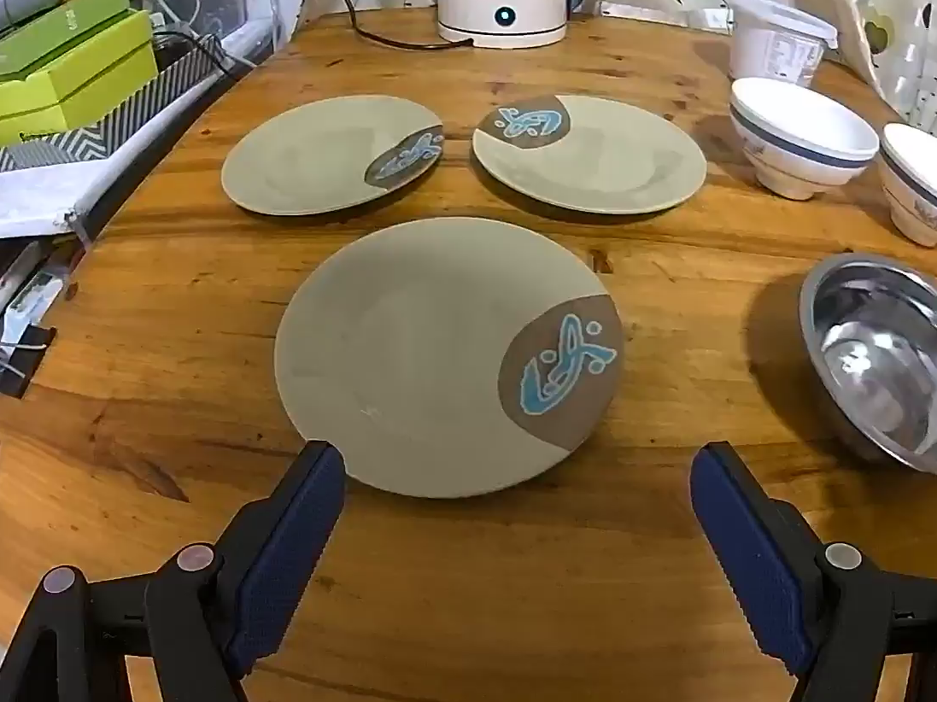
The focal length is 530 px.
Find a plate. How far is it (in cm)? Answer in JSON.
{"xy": [457, 355], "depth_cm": 22.4}
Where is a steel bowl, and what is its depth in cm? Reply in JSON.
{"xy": [908, 371], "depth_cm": 21.7}
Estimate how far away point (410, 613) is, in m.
0.153
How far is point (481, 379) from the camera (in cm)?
21.5
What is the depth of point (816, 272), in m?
0.216
